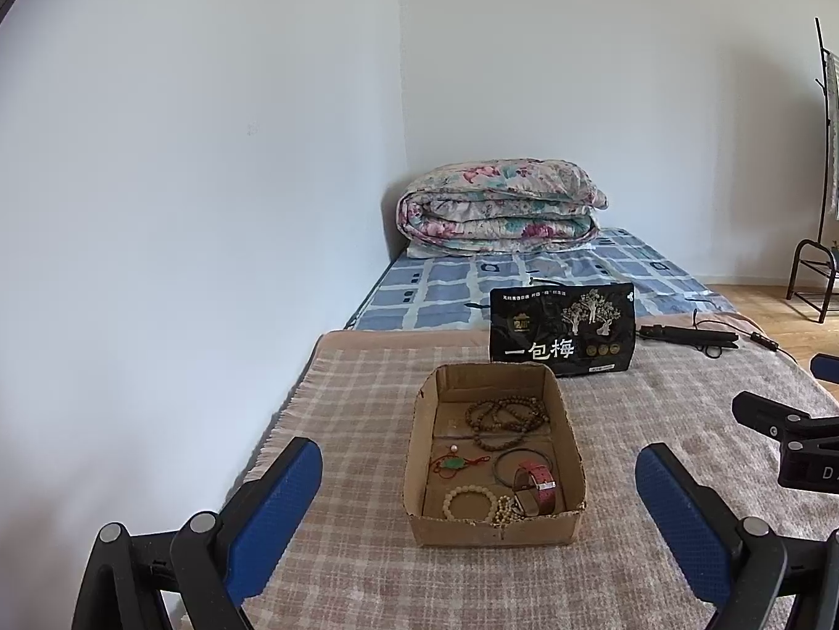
Suppose the black snack bag at pixel (562, 330) gets bumped rightward in the photo. Does that move it toward the centre? -> no
Should a person facing the camera turn left to look at the black snack bag at pixel (562, 330)? -> yes
